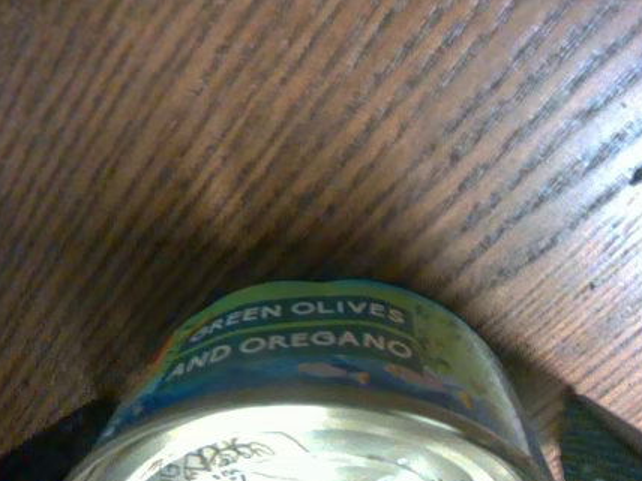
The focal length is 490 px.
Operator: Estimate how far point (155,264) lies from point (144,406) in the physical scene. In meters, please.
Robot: approx 0.031 meters
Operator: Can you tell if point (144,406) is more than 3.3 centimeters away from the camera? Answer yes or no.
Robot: Yes.
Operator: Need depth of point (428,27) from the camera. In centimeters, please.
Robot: Estimated at 6.9 centimeters.
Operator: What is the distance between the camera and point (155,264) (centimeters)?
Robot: The depth is 8.6 centimeters.
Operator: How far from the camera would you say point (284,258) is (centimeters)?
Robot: It's 8.4 centimeters away.
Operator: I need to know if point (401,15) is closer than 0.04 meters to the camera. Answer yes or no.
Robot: No.
